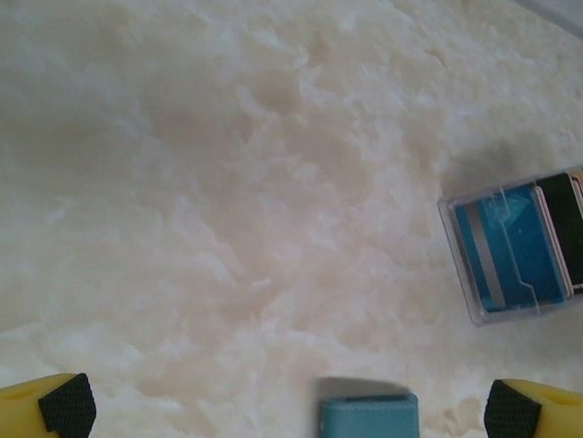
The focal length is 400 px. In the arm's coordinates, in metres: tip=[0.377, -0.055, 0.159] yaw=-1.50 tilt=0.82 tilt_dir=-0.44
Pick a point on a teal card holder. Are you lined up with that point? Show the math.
Teal card holder: at (369, 433)
Going straight down, the gripper lands at: (165, 368)
Gap right in the picture ≈ 0.121 m
Gap up in the picture ≈ -0.039 m
Picture right, in the arm's axes = (cos(yaw), sin(yaw)) = (cos(-1.50), sin(-1.50)) = (0.071, -0.997)
Picture up, in the arm's axes = (-sin(yaw), cos(yaw)) = (0.997, 0.071)
Move = gap right × picture right + gap up × picture up = 0.121 × (0.071, -0.997) + (-0.039) × (0.997, 0.071) = (-0.030, -0.123) m
New position = tip + move = (0.377, -0.055) + (-0.030, -0.123) = (0.347, -0.178) m
Distance to move = √((-0.030)² + (-0.123)²) = 0.127 m
Lined up (within 0.02 m)? 0.127 ≥ 0.02, so no
